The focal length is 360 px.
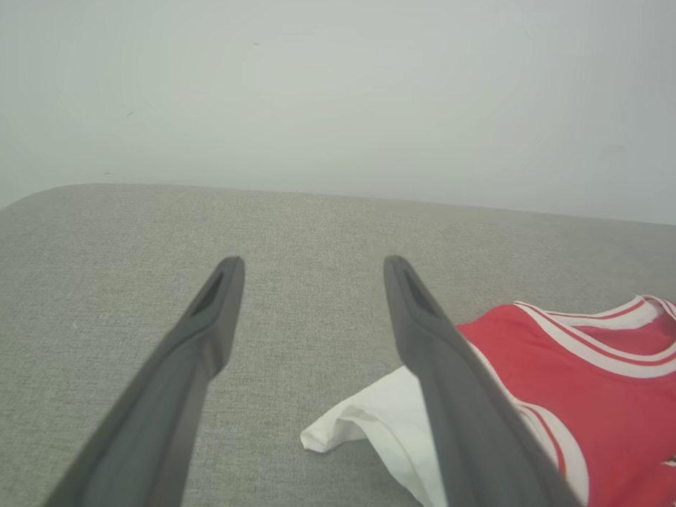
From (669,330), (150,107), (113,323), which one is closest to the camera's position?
(113,323)

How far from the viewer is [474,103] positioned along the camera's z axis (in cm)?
57.2

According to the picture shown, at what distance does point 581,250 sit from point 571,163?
0.316 m

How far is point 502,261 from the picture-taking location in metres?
0.370

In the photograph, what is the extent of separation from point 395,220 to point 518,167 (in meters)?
0.357

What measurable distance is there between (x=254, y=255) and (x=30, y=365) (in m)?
0.183

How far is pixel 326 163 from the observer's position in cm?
61.8

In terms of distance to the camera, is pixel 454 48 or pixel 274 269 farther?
pixel 454 48

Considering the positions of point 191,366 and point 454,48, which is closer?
point 191,366

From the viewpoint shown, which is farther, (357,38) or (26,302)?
(357,38)

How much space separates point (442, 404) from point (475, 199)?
668 mm

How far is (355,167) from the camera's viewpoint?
0.626 meters

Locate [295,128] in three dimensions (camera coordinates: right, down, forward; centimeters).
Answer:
(-7.2, -20.9, 58.1)

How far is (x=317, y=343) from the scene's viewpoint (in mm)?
258

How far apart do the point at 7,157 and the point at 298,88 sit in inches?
21.00

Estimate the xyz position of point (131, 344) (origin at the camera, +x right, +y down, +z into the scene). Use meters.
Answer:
(-0.144, 0.064, 0.241)

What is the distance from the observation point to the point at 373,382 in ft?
0.783

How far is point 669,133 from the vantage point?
0.617 m

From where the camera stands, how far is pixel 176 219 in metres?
0.381

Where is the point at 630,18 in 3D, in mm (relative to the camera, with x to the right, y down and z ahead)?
(445, -356, 511)

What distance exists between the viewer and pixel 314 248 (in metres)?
0.356

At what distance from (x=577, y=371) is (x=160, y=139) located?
2.088 ft

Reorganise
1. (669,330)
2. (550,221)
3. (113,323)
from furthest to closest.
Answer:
1. (550,221)
2. (669,330)
3. (113,323)
